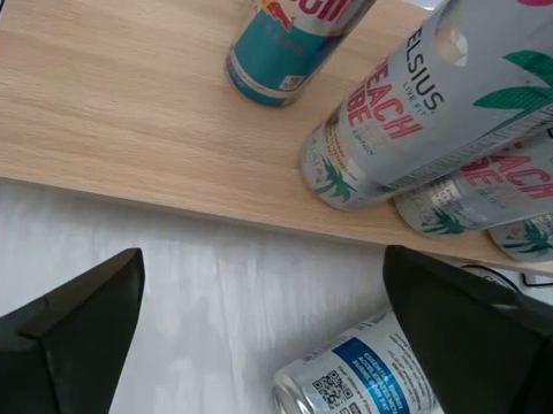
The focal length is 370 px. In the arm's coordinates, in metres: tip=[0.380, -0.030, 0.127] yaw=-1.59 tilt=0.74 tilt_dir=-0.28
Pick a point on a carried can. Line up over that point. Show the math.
Carried can: at (535, 178)
Spot straight below the gripper: (195, 306)
Gap right in the picture ≈ 0.120 m
Gap up in the picture ≈ 0.043 m
Picture right, in the arm's axes = (cos(yaw), sin(yaw)) = (cos(-1.59), sin(-1.59)) = (-0.019, -1.000)
Picture up, in the arm's axes = (-sin(yaw), cos(yaw)) = (1.000, -0.019)
Move = gap right × picture right + gap up × picture up = 0.120 × (-0.019, -1.000) + 0.043 × (1.000, -0.019) = (0.041, -0.121) m
Goal = tip + move = (0.380, -0.030) + (0.041, -0.121) = (0.421, -0.151) m
Length of the move = √(0.041² + (-0.121)²) = 0.128 m
Already lined up (within 0.02 m)? 0.128 ≥ 0.02, so no
